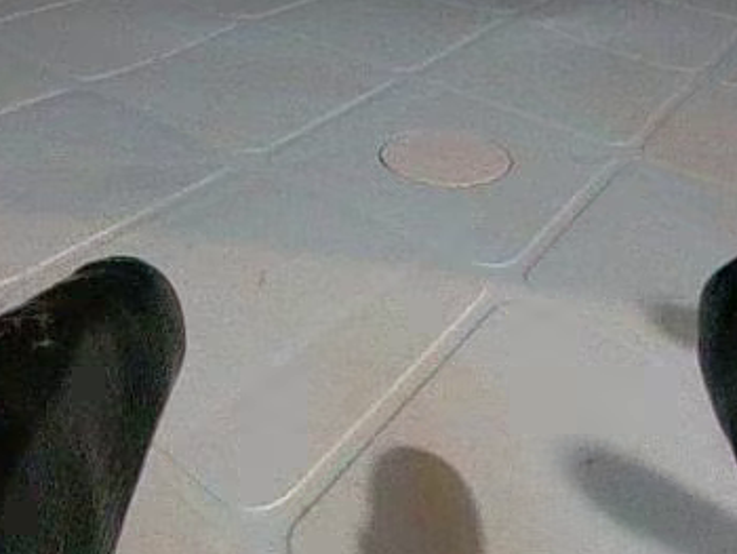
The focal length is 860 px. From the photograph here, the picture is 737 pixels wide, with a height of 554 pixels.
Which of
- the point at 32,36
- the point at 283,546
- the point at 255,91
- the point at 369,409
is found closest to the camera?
the point at 283,546

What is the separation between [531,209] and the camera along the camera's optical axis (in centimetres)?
28.1

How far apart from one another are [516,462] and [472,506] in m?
0.017

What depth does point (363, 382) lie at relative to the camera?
0.205m

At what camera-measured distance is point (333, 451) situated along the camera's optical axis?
18.4 cm

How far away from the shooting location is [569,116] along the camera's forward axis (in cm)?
35.3

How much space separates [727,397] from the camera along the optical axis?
0.096 m

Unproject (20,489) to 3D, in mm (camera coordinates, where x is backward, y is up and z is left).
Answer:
(-65, -16, 26)

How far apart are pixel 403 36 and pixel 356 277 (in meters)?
0.237

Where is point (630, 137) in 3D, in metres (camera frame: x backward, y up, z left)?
(-0.337, 0.055, -0.104)

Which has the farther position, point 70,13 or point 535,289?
point 70,13

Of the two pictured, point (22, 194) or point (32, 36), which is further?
point (32, 36)

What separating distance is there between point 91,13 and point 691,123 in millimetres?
320

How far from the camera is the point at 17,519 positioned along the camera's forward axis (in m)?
0.064

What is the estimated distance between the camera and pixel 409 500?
173mm

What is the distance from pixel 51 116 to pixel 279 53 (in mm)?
120

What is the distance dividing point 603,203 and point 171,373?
213mm

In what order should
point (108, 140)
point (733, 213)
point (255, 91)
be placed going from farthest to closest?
point (255, 91) > point (108, 140) > point (733, 213)

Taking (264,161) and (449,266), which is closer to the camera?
(449,266)

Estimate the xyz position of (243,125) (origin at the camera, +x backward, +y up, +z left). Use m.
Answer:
(-0.339, 0.060, 0.049)

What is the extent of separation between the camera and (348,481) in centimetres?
17.7

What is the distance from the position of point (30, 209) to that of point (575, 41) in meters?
0.293

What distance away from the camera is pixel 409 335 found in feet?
0.724
